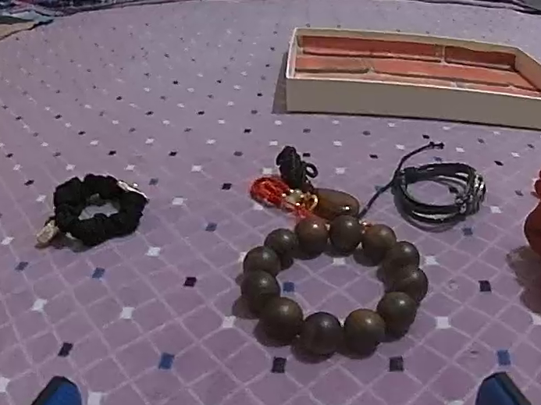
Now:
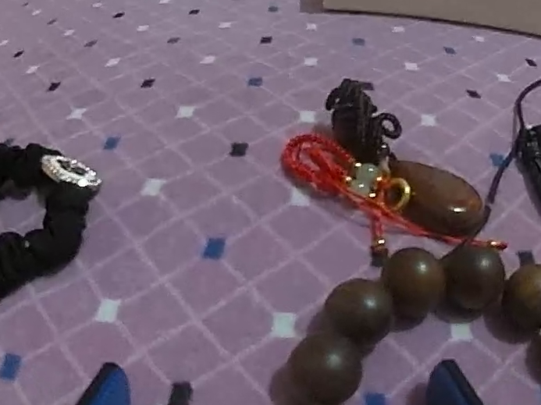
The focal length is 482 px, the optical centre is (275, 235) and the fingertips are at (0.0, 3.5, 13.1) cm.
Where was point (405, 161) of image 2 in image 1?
[319, 188]
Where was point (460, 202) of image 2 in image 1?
[346, 205]
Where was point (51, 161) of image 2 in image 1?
[121, 183]
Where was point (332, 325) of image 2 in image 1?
[265, 246]
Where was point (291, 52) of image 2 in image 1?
[262, 138]
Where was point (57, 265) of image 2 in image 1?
[125, 233]
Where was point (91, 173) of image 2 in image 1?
[143, 192]
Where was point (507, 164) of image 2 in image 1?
[384, 190]
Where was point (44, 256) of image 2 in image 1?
[121, 224]
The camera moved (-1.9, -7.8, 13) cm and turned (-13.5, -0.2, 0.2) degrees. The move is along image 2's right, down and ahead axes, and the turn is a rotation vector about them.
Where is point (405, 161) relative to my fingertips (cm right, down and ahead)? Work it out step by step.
Match in image 1: (319, 188)
Lens distortion: small
Corrected for the turn = (319, 188) rotated by (13.5, 0.2, -0.2) degrees = (323, 68)
Shift in y = 68 - 161 = -93 px
Pixels from centre = 68 - 235 = -167 px
Depth = (focal length × move down - pixels from centre × move ahead) / shift = (482 × (-7.8) - (-167) × 13) / (-93) = (-3759.6 - (-2171)) / (-93) = -1588.6 / (-93) = 17.1 cm
Right of the camera ≈ 4.8 cm
Down from the camera ≈ -2.7 cm
Offset = (right, down, depth) - fingertips = (4.8, -2.7, 17.1) - (0.0, 3.5, 13.1) = (4.8, -6.2, 4.0) cm
Is that point where the fingertips would close? no
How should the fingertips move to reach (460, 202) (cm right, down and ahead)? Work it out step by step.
Match in image 1: (346, 205)
Lens distortion: small
Corrected for the turn = (346, 205) rotated by (13.5, 0.2, -0.2) degrees = (351, 87)
Shift in y = 87 - 202 = -115 px
Pixels from centre = 87 - 235 = -148 px
Depth = (focal length × move down - pixels from centre × move ahead) / shift = (482 × (-7.8) - (-148) × 13) / (-115) = (-3759.6 - (-1924)) / (-115) = -1835.6 / (-115) = 16.0 cm
Right of the camera ≈ 6.5 cm
Down from the camera ≈ -1.2 cm
Offset = (right, down, depth) - fingertips = (6.5, -1.2, 16.0) - (0.0, 3.5, 13.1) = (6.5, -4.7, 2.9) cm
Is that point where the fingertips would close? no
